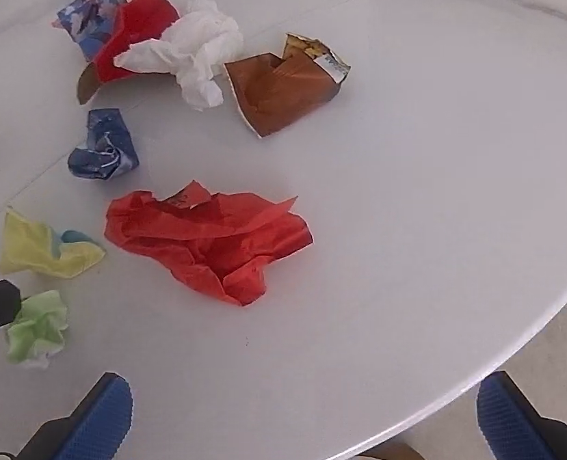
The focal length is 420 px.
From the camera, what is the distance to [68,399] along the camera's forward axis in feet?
0.634

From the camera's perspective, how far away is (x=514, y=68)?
0.713ft

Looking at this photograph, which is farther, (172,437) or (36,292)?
(36,292)

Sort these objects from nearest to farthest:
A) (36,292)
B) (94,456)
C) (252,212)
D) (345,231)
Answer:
1. (94,456)
2. (252,212)
3. (345,231)
4. (36,292)

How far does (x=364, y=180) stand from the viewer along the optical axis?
0.679ft

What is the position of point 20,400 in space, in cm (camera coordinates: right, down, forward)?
(-15.7, 9.7, 19.8)

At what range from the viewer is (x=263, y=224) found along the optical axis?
176mm

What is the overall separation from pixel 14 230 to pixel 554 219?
0.285 m

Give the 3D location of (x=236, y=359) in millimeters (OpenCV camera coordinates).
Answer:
(-22, 59, 186)

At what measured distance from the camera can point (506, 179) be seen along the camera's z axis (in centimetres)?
19.3

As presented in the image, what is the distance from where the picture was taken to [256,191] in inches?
8.48

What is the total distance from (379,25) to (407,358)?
0.203 m

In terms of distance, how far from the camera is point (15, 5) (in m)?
0.378

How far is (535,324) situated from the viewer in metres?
0.165

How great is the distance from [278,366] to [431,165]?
0.124m

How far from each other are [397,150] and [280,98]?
68mm

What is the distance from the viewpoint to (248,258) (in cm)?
18.0

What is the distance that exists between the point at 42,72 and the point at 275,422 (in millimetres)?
328

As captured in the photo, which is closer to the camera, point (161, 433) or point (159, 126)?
point (161, 433)

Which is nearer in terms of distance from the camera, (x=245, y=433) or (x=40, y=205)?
(x=245, y=433)

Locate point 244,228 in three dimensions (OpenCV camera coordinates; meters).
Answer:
(-0.015, -0.001, 0.165)

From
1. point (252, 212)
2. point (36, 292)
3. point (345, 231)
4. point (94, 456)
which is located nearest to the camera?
point (94, 456)
